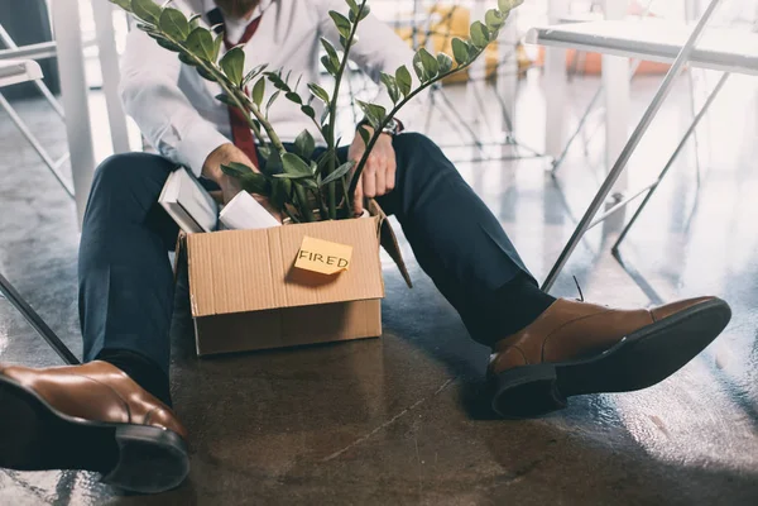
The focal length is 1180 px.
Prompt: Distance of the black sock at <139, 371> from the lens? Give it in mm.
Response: Approx. 1591 millimeters.

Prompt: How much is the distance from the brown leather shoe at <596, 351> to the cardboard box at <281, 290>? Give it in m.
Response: Approx. 0.475 meters.

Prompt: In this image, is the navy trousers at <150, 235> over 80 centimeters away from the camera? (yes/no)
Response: Yes.

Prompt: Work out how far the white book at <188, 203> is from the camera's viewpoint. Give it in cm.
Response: Approx. 176.0 centimeters.

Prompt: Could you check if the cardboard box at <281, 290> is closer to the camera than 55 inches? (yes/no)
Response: No.

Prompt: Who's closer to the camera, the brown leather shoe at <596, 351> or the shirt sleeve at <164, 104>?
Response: The brown leather shoe.

